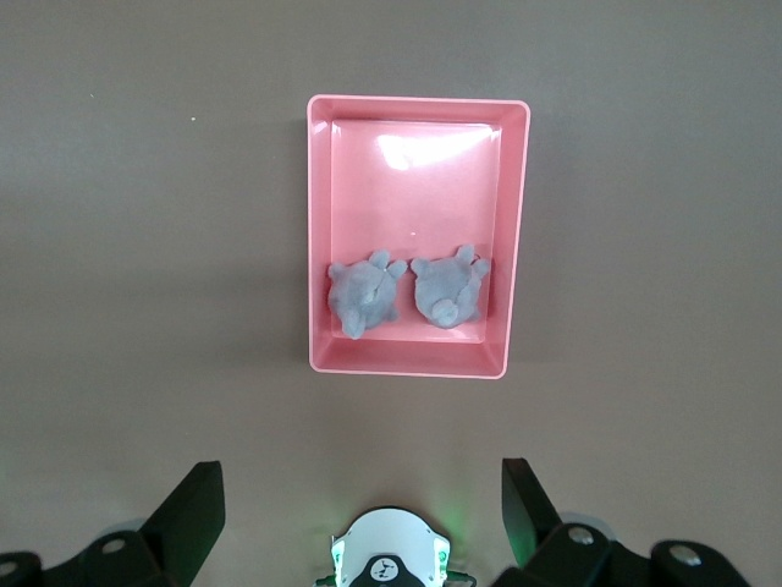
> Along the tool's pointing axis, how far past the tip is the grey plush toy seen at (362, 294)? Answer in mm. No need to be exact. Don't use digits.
Four hundred thirty-three millimetres
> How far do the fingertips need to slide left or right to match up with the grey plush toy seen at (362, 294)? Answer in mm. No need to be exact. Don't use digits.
Left twenty-five millimetres
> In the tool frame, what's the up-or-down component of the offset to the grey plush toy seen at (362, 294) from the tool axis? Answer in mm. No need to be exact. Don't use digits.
Up eleven millimetres
